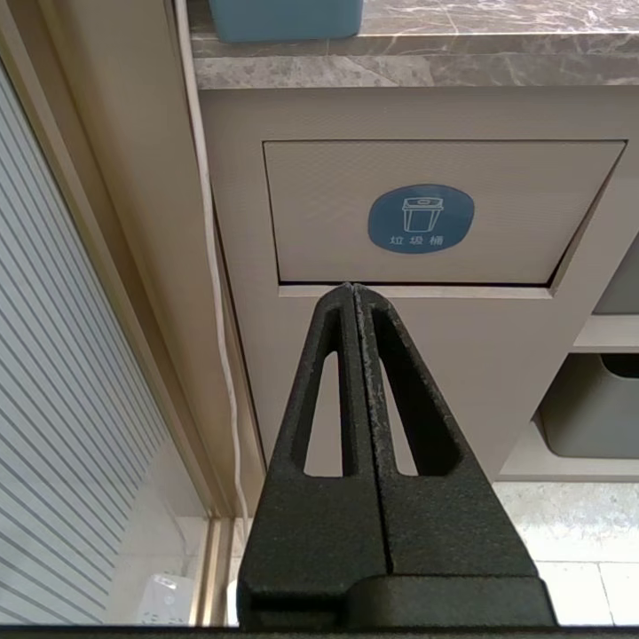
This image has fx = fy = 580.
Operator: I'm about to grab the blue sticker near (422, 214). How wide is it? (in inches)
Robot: about 4.0 inches
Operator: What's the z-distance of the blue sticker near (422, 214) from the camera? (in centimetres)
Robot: about 55.9 centimetres
